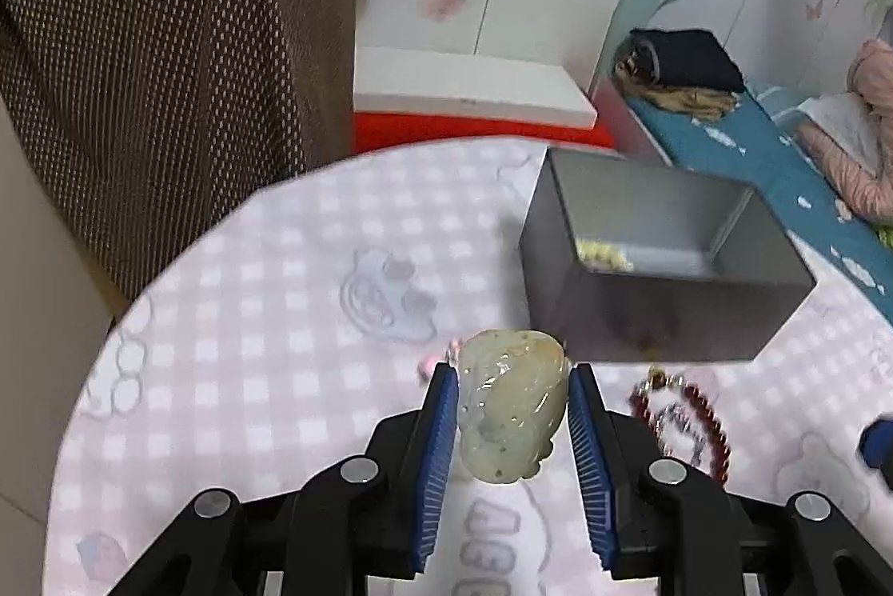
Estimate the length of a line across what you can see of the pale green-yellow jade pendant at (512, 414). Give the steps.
Actual span ≈ 4.1 cm
Edges: (512, 330), (512, 482)
Apparent span = 482 - 330 = 152 px
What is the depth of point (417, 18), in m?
1.209
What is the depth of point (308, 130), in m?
0.616
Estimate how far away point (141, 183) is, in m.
0.560
